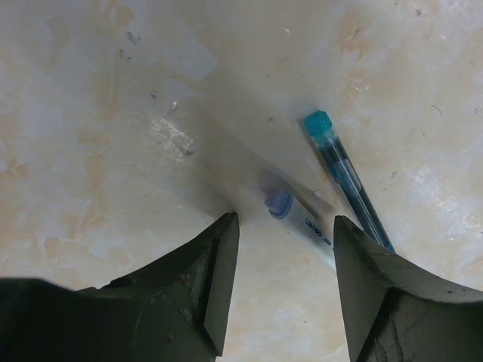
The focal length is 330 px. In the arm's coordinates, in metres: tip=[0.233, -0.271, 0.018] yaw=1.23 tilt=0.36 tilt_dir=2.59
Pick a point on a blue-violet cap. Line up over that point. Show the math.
Blue-violet cap: at (280, 204)
Spot straight below the gripper: (283, 221)
Gap right in the picture: about -0.001 m
Gap up in the picture: about 0.011 m
Picture right, in the arm's axes = (cos(yaw), sin(yaw)) = (cos(1.23), sin(1.23)) = (0.334, 0.942)
Picture up, in the arm's axes = (-sin(yaw), cos(yaw)) = (-0.942, 0.334)
Move = gap right * picture right + gap up * picture up = -0.001 * (0.334, 0.942) + 0.011 * (-0.942, 0.334) = (-0.011, 0.003) m
Target = tip + move = (0.233, -0.271) + (-0.011, 0.003) = (0.222, -0.268) m
Distance to move = sqrt((-0.011)^2 + 0.003^2) = 0.011 m
Lined up already (within 0.02 m)? 0.011 < 0.02, so yes
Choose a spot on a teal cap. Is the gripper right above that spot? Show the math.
Teal cap: at (318, 123)
Spot straight below the gripper: (283, 221)
Gap right in the picture: about 0.013 m
Gap up in the picture: about 0.049 m
Picture right, in the arm's axes = (cos(yaw), sin(yaw)) = (cos(1.23), sin(1.23)) = (0.334, 0.942)
Picture up, in the arm's axes = (-sin(yaw), cos(yaw)) = (-0.942, 0.334)
Move = gap right * picture right + gap up * picture up = 0.013 * (0.334, 0.942) + 0.049 * (-0.942, 0.334) = (-0.042, 0.029) m
Target = tip + move = (0.233, -0.271) + (-0.042, 0.029) = (0.191, -0.242) m
Distance to move = sqrt((-0.042)^2 + 0.029^2) = 0.051 m
Lined up (within 0.02 m)? 0.051 >= 0.02, so no
